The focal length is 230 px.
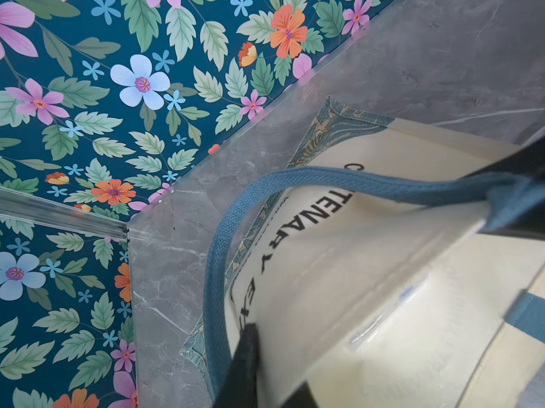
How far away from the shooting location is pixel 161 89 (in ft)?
1.334

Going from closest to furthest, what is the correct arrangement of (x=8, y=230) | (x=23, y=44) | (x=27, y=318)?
(x=23, y=44)
(x=27, y=318)
(x=8, y=230)

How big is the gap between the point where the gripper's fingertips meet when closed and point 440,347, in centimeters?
20.7

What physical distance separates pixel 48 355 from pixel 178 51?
0.551 meters

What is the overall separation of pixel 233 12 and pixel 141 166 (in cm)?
34.1

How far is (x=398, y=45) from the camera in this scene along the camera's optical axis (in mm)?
395

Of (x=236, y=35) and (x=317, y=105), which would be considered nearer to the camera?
(x=236, y=35)

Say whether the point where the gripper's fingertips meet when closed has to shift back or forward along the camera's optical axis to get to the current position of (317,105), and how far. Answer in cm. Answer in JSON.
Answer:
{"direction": "forward", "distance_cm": 34.0}

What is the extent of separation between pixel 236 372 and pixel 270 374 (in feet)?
0.038

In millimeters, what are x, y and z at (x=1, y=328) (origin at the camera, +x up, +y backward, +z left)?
(-195, -371, 454)

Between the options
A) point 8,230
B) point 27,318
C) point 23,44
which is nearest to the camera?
point 23,44

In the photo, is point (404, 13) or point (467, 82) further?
point (404, 13)

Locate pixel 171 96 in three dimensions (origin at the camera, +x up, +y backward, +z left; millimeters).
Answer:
(186, -420, 187)

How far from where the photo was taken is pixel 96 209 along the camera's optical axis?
0.553 meters

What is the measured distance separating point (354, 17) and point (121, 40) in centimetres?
40.2

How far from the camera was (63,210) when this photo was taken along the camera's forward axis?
1.671 ft

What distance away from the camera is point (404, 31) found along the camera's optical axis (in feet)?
1.306

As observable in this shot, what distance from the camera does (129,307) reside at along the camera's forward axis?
555 millimetres

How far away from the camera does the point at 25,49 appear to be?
30.6 centimetres

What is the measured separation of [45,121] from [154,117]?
0.168 m

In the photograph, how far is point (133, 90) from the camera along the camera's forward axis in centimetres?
39.0

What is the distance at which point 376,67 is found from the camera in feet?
1.319

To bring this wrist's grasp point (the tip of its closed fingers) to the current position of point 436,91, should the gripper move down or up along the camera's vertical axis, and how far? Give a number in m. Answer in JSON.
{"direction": "up", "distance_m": 0.206}

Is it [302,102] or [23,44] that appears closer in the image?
[23,44]

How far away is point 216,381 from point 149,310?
0.447m

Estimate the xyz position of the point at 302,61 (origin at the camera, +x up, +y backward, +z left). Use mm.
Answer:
(266, -459, -60)

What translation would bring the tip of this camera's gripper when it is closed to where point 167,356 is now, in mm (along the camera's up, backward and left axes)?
(-213, -323, 192)
